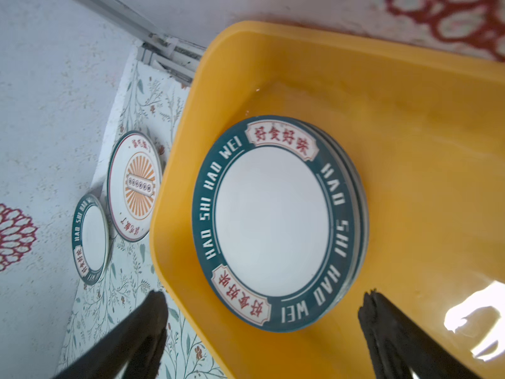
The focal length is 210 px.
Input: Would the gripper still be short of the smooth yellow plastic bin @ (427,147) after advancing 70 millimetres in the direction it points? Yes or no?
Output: yes
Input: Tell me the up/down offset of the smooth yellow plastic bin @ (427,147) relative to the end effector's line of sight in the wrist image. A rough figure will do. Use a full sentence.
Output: For the arm to point straight at the smooth yellow plastic bin @ (427,147), its up/down shift in the gripper's own frame is 38 millimetres up.
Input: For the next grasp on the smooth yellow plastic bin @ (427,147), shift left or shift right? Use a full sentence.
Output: Relative to the gripper, the smooth yellow plastic bin @ (427,147) is on the right.
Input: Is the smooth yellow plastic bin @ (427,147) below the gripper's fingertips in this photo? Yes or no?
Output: No.
